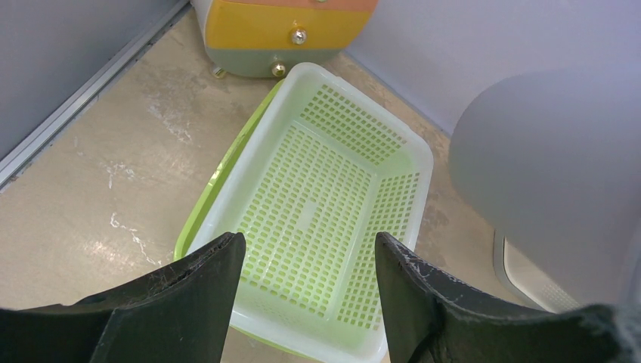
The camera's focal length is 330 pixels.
1. Which of these is closer to the viewer: point 125,173 or point 190,283?
point 190,283
2. Which of these is closer to the viewer: point 407,198 or point 240,46?
point 240,46
3. Which of these is closer to the viewer: point 370,235 or point 360,336?
point 360,336
4. What depth would a depth sensor at the camera report for point 272,216?
48.1 centimeters
